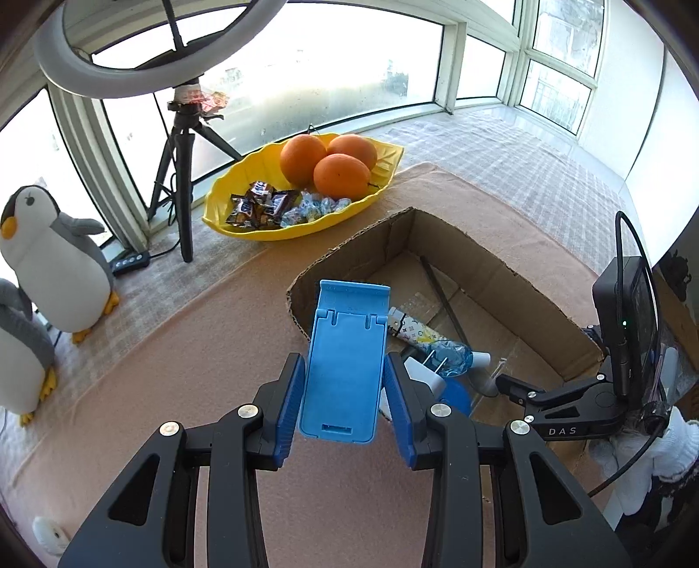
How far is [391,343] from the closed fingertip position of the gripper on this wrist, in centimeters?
10.7

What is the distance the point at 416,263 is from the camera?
28.6 cm

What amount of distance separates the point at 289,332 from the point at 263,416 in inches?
6.70

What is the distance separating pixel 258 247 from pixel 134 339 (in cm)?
18.9

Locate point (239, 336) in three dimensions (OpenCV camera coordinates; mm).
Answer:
(-100, 44, 240)

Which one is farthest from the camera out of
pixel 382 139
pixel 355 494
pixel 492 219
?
pixel 382 139

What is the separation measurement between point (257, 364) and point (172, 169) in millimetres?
278

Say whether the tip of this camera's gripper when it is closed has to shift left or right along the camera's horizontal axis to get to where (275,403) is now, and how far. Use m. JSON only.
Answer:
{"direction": "left", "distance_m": 0.023}

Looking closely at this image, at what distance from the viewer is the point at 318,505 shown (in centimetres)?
15.6

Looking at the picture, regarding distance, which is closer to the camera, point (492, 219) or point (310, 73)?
point (492, 219)

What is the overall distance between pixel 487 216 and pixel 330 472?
1.250ft

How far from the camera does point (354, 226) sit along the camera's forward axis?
0.328 m

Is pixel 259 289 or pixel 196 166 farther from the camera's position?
pixel 196 166

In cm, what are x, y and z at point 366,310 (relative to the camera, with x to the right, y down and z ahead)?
(1.0, 0.9, 12.6)

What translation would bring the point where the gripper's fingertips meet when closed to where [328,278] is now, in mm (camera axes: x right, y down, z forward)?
(-13, -45, 101)

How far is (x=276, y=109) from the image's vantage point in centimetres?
38.8

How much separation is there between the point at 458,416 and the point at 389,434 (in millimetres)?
139

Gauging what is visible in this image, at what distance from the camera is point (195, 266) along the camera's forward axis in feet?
0.961

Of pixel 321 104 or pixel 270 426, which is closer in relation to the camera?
pixel 270 426

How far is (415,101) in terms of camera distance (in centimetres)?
61.8

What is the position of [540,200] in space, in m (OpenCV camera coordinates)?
(0.383, -0.177, 0.402)

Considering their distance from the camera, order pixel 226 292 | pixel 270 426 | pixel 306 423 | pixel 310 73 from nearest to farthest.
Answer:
pixel 270 426 → pixel 306 423 → pixel 226 292 → pixel 310 73

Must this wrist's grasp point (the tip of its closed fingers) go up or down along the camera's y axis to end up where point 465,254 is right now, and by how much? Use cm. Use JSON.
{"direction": "up", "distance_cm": 6.9}

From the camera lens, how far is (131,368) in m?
0.212

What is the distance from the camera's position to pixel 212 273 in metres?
0.289

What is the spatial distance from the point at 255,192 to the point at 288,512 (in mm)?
339

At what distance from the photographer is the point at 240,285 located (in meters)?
0.275
